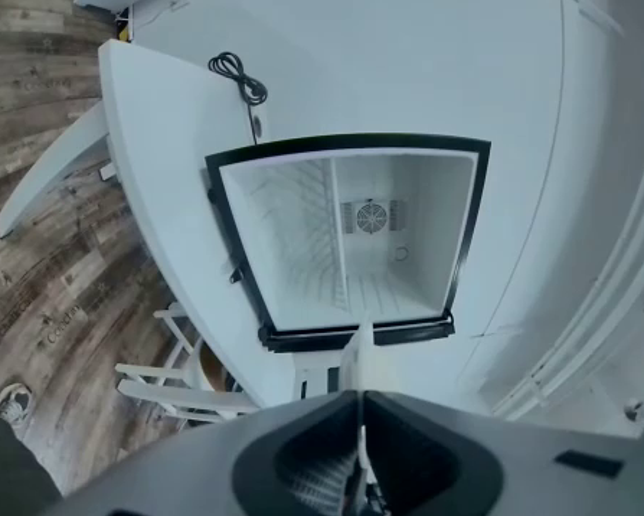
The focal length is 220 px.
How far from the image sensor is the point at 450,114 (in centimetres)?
68.5

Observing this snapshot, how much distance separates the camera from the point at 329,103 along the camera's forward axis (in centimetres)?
61.3

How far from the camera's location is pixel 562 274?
104.7 centimetres

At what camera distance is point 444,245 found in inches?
16.78

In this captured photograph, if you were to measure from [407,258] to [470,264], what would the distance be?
80.7 centimetres

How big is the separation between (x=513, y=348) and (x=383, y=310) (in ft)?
7.026

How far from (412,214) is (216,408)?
829 millimetres

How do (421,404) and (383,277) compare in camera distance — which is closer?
(421,404)

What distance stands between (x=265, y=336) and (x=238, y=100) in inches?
22.41

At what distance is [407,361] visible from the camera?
1.654 meters

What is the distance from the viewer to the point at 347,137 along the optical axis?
11.77 inches

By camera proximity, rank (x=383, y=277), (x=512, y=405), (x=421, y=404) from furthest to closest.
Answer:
(x=512, y=405) → (x=383, y=277) → (x=421, y=404)

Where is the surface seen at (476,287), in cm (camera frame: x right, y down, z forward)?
(101.8, 17.9, 120.6)

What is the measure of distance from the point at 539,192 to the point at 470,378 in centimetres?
206.4

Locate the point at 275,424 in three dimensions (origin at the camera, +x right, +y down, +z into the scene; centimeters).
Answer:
(-1.9, 6.0, 6.7)

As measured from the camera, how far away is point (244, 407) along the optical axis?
0.560 m

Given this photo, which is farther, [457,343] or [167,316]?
[457,343]

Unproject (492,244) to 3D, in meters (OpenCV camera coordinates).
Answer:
(0.987, -0.107, 1.041)

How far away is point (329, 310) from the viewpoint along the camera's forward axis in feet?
1.757

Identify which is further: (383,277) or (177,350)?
(177,350)

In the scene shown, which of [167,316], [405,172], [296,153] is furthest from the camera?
[167,316]

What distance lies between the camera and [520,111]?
0.675 m

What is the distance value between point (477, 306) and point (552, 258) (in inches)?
26.17
